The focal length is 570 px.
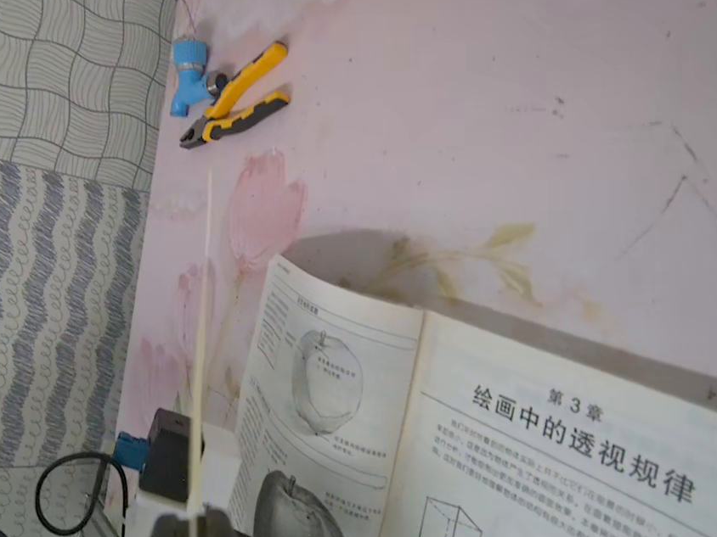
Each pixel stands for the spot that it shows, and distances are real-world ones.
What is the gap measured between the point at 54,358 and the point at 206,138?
13.56 inches

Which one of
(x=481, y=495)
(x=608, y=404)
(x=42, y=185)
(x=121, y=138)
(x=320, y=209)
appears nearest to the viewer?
(x=608, y=404)

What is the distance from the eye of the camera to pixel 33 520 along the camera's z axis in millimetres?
674

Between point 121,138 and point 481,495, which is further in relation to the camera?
point 121,138

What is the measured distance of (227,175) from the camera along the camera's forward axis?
1.839 feet

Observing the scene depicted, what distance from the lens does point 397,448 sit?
0.376 metres

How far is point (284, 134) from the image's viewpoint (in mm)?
503

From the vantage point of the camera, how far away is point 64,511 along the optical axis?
70.9 centimetres

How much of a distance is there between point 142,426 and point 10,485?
0.205m

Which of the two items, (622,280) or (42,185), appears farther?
(42,185)

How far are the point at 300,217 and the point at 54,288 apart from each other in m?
0.384

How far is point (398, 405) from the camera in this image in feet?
1.213

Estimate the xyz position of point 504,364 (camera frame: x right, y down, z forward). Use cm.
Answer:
(6.8, 4.4, 33.4)

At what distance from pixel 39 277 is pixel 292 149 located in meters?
0.386

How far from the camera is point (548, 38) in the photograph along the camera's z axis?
348 mm

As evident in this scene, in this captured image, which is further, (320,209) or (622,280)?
(320,209)

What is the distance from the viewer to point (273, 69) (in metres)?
0.521

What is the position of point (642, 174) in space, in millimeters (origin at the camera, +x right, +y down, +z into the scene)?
(123, -43, 312)

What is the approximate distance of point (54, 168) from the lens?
0.640 meters

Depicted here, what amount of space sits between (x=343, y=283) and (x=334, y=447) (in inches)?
4.49

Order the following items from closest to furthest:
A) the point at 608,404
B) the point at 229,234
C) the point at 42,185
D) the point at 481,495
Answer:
1. the point at 608,404
2. the point at 481,495
3. the point at 229,234
4. the point at 42,185

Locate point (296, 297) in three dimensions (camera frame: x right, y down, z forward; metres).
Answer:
(-0.044, 0.017, 0.388)

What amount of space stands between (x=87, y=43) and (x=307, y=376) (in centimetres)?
53.5
